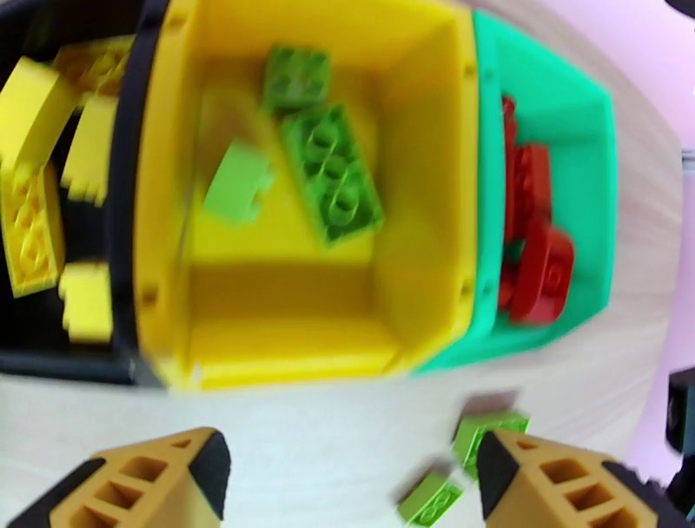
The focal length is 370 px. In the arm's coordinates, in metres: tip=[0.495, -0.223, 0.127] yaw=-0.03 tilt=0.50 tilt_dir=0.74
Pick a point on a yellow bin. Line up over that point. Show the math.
Yellow bin: pixel (426, 286)
Spot straight below the gripper: (297, 363)
Offset right in the picture ≈ 0.053 m
Offset up in the picture ≈ 0.033 m
Picture right, in the arm's axes = (cos(yaw), sin(yaw)) = (cos(-0.03), sin(-0.03)) = (1.000, -0.030)
Picture up, in the arm's axes = (-sin(yaw), cos(yaw)) = (0.030, 1.000)
Move = offset right * picture right + offset up * picture up = 0.053 * (1.000, -0.030) + 0.033 * (0.030, 1.000) = (0.054, 0.031) m
Target = tip + move = (0.495, -0.223) + (0.054, 0.031) = (0.549, -0.192) m
Distance to move = sqrt(0.054^2 + 0.031^2) = 0.062 m
Already lined up (within 0.02 m)? 0.062 >= 0.02, so no
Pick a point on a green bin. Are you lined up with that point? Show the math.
Green bin: pixel (599, 174)
Spot straight below the gripper: (297, 363)
Offset right in the picture ≈ 0.176 m
Offset up in the picture ≈ 0.096 m
Picture right, in the arm's axes = (cos(yaw), sin(yaw)) = (cos(-0.03), sin(-0.03)) = (1.000, -0.030)
Picture up, in the arm's axes = (-sin(yaw), cos(yaw)) = (0.030, 1.000)
Move = offset right * picture right + offset up * picture up = 0.176 * (1.000, -0.030) + 0.096 * (0.030, 1.000) = (0.179, 0.091) m
Target = tip + move = (0.495, -0.223) + (0.179, 0.091) = (0.674, -0.132) m
Distance to move = sqrt(0.179^2 + 0.091^2) = 0.201 m
Lined up (within 0.02 m)? 0.201 >= 0.02, so no
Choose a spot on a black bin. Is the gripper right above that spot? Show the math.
Black bin: pixel (69, 357)
Spot straight below the gripper: (297, 363)
Offset right in the picture ≈ -0.105 m
Offset up in the picture ≈ 0.006 m
Picture right, in the arm's axes = (cos(yaw), sin(yaw)) = (cos(-0.03), sin(-0.03)) = (1.000, -0.030)
Picture up, in the arm's axes = (-sin(yaw), cos(yaw)) = (0.030, 1.000)
Move = offset right * picture right + offset up * picture up = -0.105 * (1.000, -0.030) + 0.006 * (0.030, 1.000) = (-0.105, 0.009) m
Target = tip + move = (0.495, -0.223) + (-0.105, 0.009) = (0.390, -0.214) m
Distance to move = sqrt((-0.105)^2 + 0.009^2) = 0.105 m
Lined up (within 0.02 m)? 0.105 >= 0.02, so no
